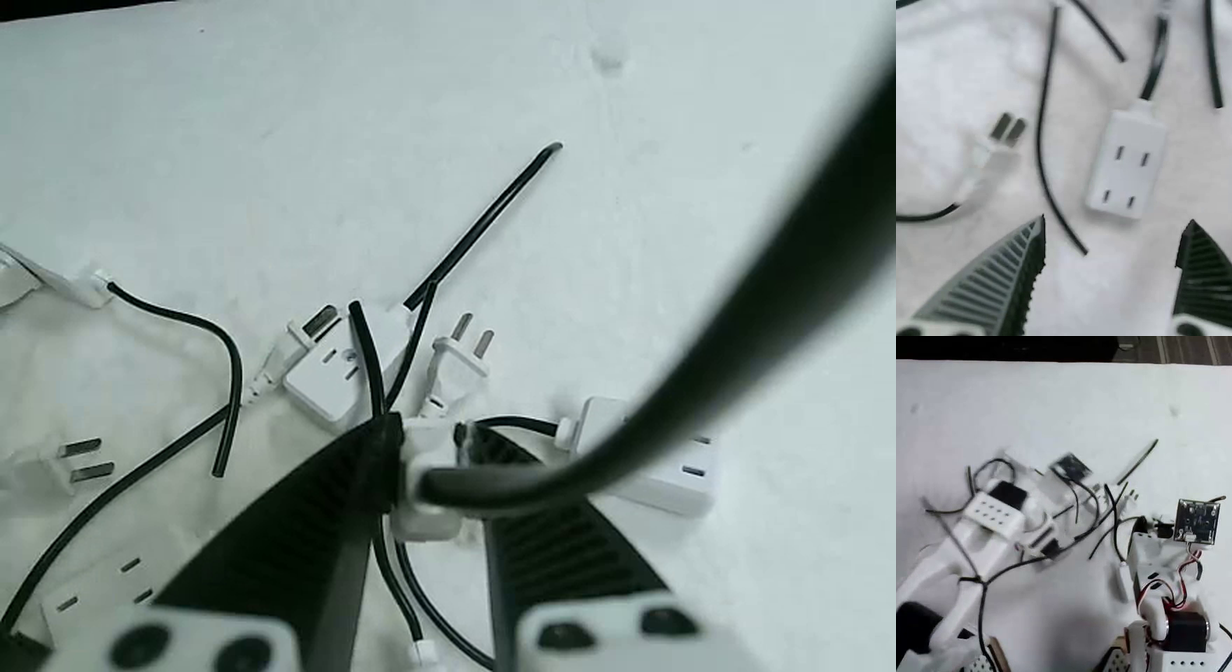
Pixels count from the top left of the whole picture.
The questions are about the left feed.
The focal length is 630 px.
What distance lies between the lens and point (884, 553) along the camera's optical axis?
0.676 ft

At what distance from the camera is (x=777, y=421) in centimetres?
23.0

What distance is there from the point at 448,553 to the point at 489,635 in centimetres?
2.8

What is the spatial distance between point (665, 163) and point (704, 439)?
13.8 centimetres

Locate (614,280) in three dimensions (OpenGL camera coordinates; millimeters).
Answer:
(72, 20, -266)

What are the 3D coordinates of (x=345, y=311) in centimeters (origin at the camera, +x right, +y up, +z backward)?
(-4.1, 0.7, -27.3)

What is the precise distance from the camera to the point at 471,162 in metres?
0.306

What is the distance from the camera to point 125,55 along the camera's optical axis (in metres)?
0.377

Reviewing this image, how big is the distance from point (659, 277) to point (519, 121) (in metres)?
0.108

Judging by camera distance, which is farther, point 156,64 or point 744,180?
point 156,64

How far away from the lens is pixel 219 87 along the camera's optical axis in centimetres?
35.2

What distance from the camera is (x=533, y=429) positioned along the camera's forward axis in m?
0.233

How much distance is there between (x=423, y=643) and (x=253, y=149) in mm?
245

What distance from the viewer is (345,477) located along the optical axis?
110 millimetres

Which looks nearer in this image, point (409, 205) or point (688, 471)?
point (688, 471)

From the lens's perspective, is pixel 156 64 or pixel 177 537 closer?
pixel 177 537

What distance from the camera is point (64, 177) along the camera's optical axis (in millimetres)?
337

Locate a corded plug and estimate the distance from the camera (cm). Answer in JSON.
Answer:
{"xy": [426, 525], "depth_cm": 11.9}
